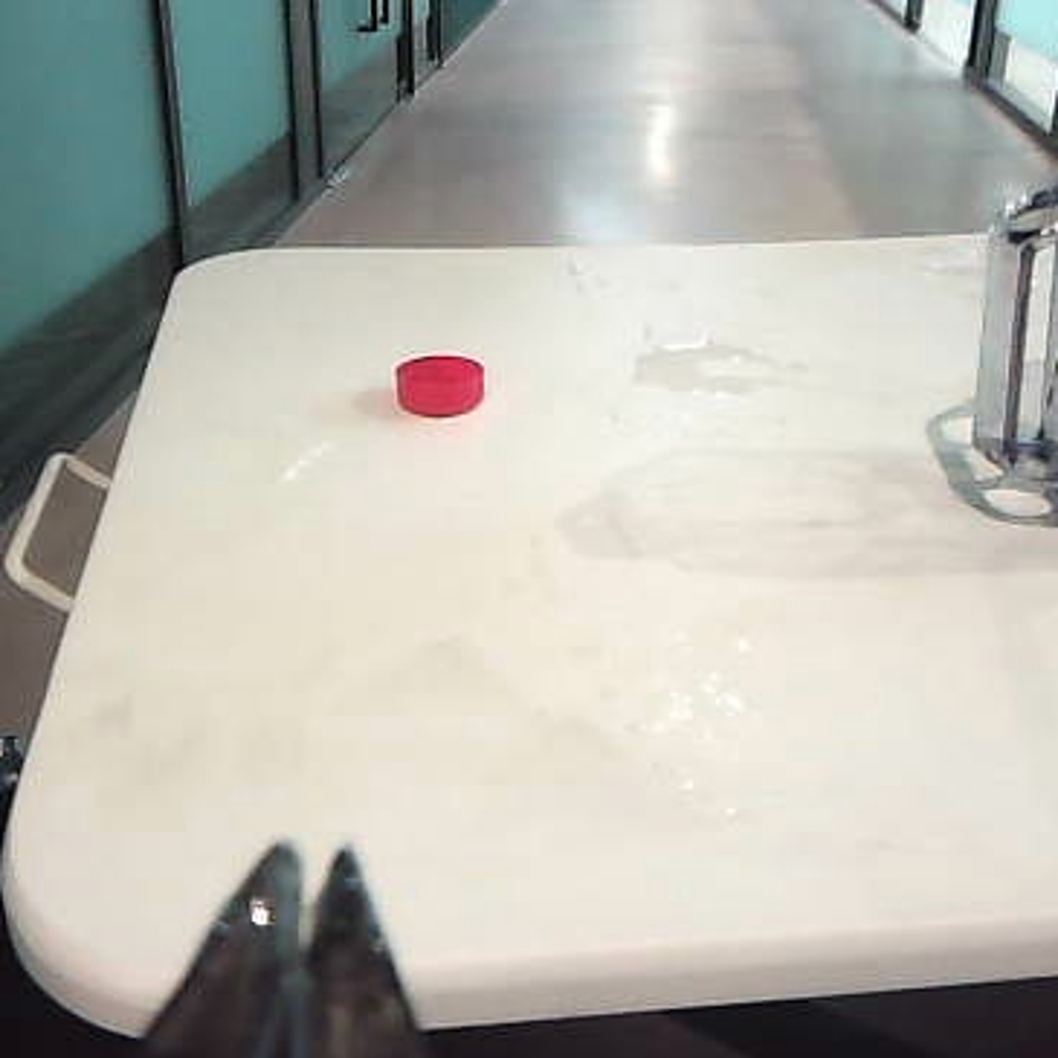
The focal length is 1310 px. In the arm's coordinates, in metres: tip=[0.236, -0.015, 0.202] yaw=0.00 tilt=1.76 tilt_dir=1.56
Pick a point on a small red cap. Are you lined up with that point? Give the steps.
Small red cap: pixel (444, 384)
Spot straight below the gripper: below the image
Offset right in the image ≈ 0.007 m
Offset up in the image ≈ 0.373 m
Image right, in the arm's axes = (cos(yaw), sin(yaw)) = (cos(0.00), sin(0.00)) = (1.000, 0.000)
Image up, in the arm's axes = (-sin(yaw), cos(yaw)) = (0.000, 1.000)
Move = offset right × image right + offset up × image up = 0.007 × (1.000, 0.000) + 0.373 × (0.000, 1.000) = (0.007, 0.373) m
Goal = tip + move = (0.236, -0.015) + (0.007, 0.373) = (0.243, 0.358) m
Distance to move = √(0.007² + 0.373²) = 0.373 m
Lined up (within 0.02 m)? 0.373 ≥ 0.02, so no
